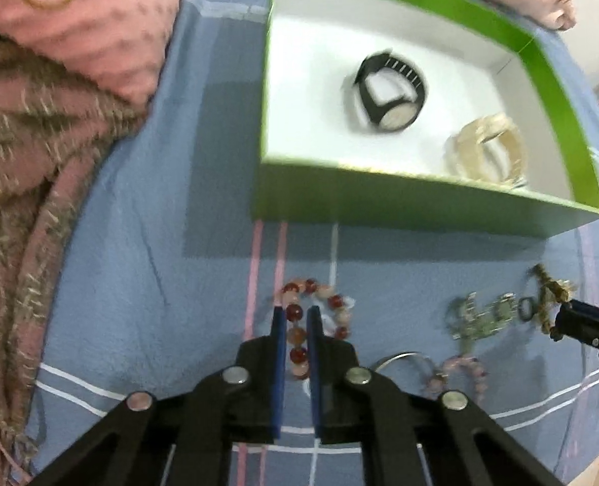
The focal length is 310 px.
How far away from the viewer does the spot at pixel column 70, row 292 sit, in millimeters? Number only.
146
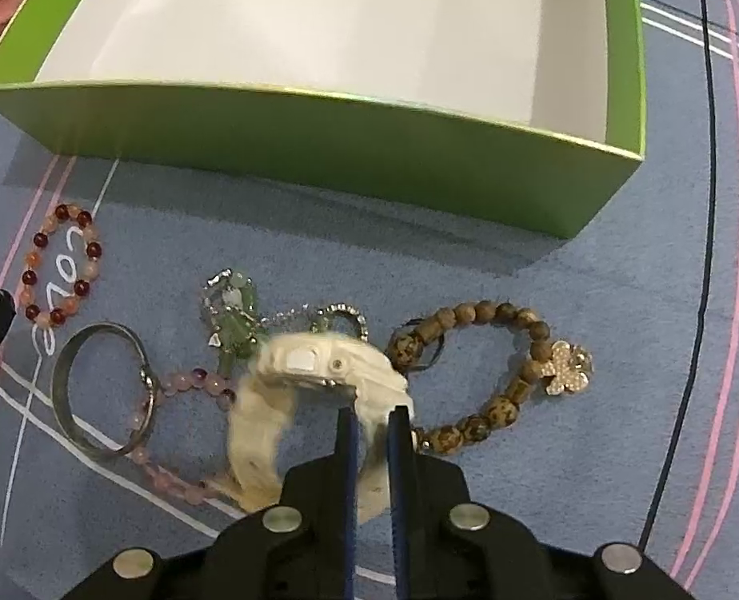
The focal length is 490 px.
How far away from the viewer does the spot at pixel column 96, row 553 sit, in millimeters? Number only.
184
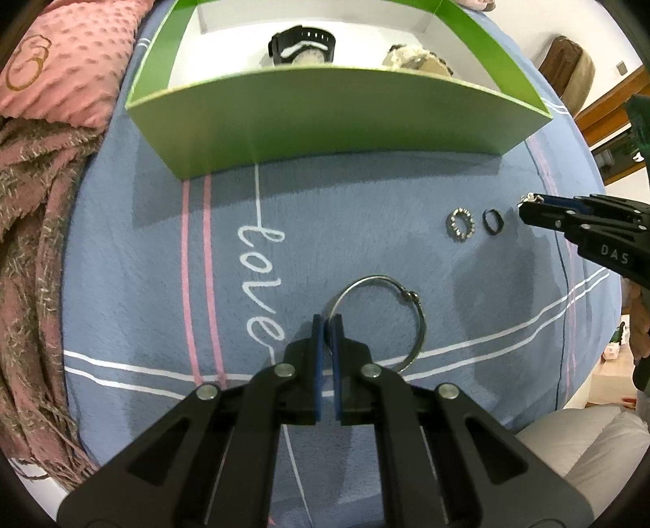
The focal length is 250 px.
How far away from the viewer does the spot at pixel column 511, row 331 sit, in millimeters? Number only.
153
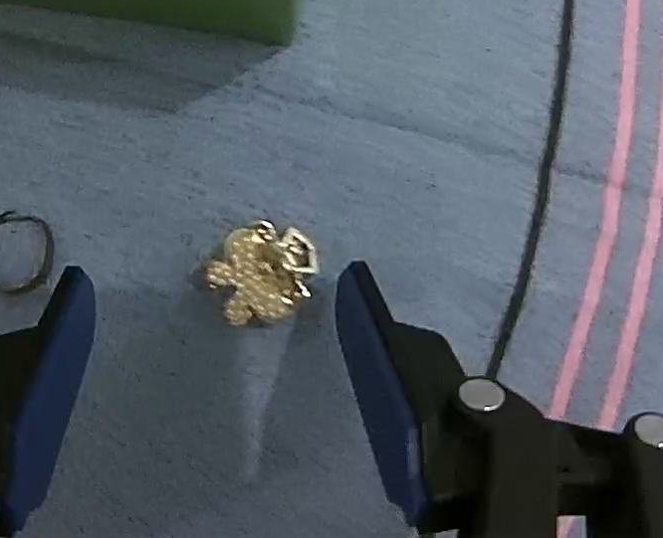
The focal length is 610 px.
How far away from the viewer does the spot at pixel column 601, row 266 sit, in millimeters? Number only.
148
